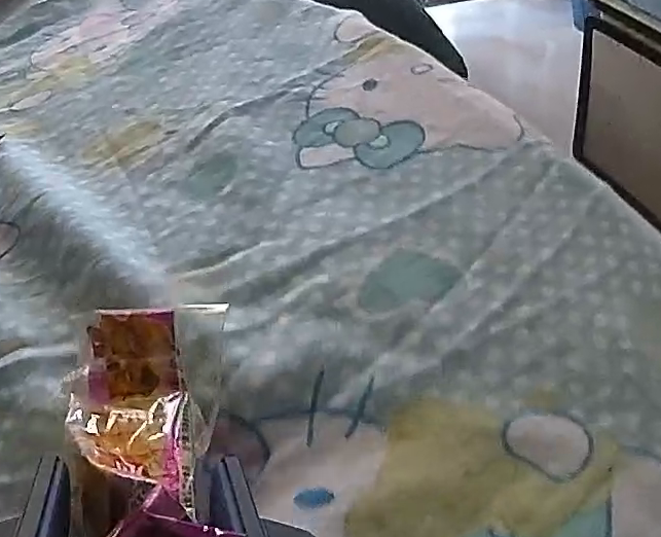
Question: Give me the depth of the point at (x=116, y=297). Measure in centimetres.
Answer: Roughly 15.9 cm.

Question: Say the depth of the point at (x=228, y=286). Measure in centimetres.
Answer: 16.5 cm.

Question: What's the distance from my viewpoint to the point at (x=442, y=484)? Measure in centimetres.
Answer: Its depth is about 12.1 cm.

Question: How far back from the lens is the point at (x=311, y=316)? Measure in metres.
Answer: It's about 0.155 m away.

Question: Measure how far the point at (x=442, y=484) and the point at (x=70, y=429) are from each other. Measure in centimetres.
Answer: About 7.8 cm, straight-line.

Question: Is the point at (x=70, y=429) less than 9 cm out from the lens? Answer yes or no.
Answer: No.

